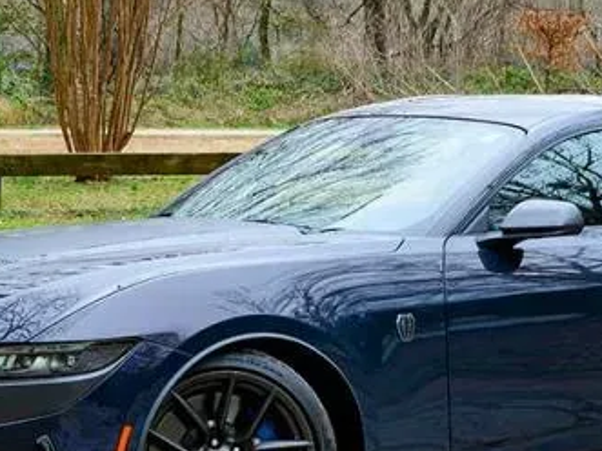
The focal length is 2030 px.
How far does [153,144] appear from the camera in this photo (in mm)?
33091

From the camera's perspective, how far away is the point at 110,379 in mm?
5518

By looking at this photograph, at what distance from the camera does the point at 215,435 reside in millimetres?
5738

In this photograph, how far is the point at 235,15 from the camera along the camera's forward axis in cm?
4949

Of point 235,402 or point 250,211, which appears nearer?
point 235,402

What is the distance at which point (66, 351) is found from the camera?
18.1 feet

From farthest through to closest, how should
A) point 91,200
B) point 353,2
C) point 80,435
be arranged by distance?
point 353,2 > point 91,200 > point 80,435

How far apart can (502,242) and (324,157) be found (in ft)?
3.25

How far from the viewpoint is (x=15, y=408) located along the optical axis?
546 centimetres

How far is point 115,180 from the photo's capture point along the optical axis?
26442mm

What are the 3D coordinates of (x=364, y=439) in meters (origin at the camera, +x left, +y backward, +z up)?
(-0.19, -5.99, -0.63)

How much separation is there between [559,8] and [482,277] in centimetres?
4050

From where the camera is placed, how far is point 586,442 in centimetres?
651

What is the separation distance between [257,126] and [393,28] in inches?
185

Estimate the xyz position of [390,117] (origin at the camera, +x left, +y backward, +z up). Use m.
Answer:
(-0.32, -7.24, 0.39)

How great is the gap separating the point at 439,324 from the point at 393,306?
17cm

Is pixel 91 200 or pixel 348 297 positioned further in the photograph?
pixel 91 200

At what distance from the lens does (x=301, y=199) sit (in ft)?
22.1

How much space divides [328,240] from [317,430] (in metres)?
0.66

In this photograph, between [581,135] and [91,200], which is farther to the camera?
[91,200]

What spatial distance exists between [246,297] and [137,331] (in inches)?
14.9

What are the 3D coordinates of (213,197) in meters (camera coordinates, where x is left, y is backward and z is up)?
(0.31, -7.14, 0.10)

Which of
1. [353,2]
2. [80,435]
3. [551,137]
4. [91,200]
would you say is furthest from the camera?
[353,2]
